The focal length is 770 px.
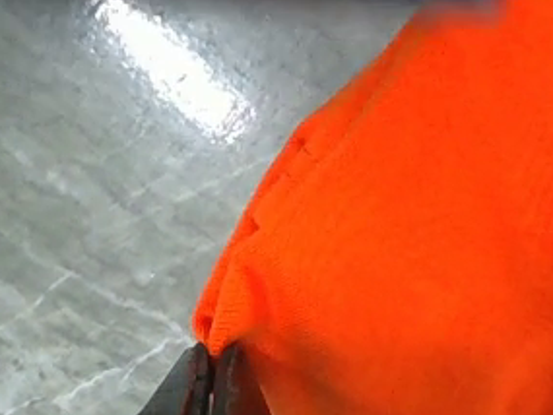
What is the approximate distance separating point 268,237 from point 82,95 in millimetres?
80

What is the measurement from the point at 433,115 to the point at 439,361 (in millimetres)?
48

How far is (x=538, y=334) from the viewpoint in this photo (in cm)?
14.9

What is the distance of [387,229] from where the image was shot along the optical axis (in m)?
0.149

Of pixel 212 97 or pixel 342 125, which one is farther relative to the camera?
pixel 212 97

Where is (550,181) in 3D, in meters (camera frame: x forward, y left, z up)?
(0.145, -0.051, 0.005)

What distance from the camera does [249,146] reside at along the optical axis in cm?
19.3

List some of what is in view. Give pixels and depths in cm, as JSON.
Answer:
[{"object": "orange t-shirt", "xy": [538, 200], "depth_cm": 14.5}]

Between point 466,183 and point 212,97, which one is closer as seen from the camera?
point 466,183

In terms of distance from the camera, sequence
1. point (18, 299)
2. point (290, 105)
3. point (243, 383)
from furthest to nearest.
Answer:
point (18, 299) > point (290, 105) > point (243, 383)

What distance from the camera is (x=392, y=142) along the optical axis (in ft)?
0.498

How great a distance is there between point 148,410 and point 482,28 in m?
0.096

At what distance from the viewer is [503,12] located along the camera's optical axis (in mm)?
147

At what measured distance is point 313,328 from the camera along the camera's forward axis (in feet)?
0.479

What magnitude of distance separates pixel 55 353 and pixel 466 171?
0.137m

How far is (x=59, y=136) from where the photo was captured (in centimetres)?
20.4

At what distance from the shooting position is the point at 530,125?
0.473 ft

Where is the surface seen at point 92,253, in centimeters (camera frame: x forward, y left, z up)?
(21.2, 5.2, -1.3)
